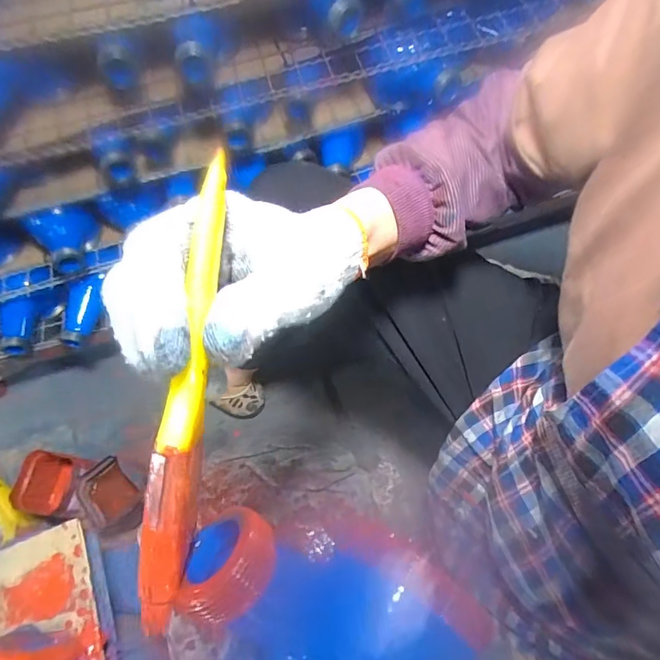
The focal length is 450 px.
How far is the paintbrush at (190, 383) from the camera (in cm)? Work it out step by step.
Edges: (208, 164), (159, 635)
True span across the line of sight ≈ 17.5 cm
Span in the image = √((208 - 159)² + (635 - 164)²) = 474 px
Depth = focal length · true span / span in the image = 450 · 17.5 / 474 = 16.6 cm
